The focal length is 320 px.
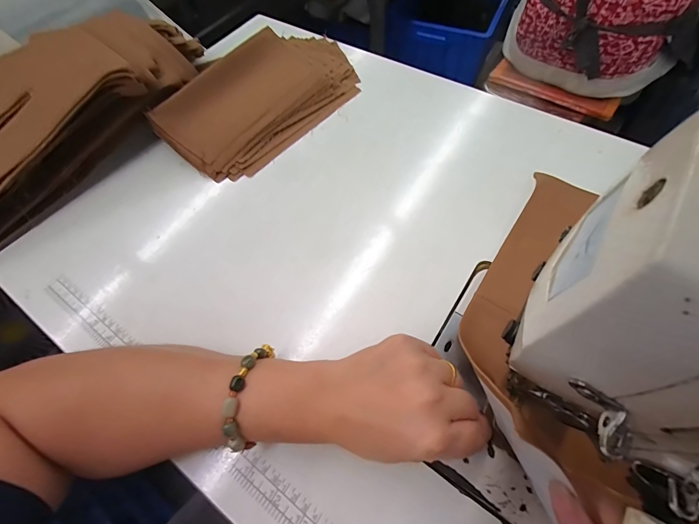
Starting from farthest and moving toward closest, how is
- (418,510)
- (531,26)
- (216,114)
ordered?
(531,26), (216,114), (418,510)

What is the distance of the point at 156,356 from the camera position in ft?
0.773

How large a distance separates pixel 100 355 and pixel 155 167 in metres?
0.259

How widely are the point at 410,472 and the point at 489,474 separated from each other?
0.190 feet

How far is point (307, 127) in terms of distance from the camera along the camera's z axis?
42.1 centimetres

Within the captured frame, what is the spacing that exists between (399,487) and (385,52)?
1.204 metres

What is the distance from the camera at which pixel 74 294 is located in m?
0.322

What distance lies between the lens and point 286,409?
8.59 inches

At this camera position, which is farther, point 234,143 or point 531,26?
point 531,26

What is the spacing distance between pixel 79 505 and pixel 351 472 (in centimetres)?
62.4

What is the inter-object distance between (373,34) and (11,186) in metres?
1.060

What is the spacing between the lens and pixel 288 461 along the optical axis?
24.9cm

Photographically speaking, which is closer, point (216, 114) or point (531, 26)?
point (216, 114)

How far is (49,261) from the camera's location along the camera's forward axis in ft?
1.092

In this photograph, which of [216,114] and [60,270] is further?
[216,114]

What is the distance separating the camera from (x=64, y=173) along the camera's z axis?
1.184ft

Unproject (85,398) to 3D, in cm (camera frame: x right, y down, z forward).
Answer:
(-17.2, 8.9, 21.0)

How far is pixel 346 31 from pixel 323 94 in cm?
88.9

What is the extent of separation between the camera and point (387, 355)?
0.220m

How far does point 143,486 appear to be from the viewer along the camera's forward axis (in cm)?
67.7

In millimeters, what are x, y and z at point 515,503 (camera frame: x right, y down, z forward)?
(117, 170, 229)

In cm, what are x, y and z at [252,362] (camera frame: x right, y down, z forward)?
(-7.1, 7.3, 23.5)

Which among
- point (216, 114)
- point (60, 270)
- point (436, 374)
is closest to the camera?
point (436, 374)
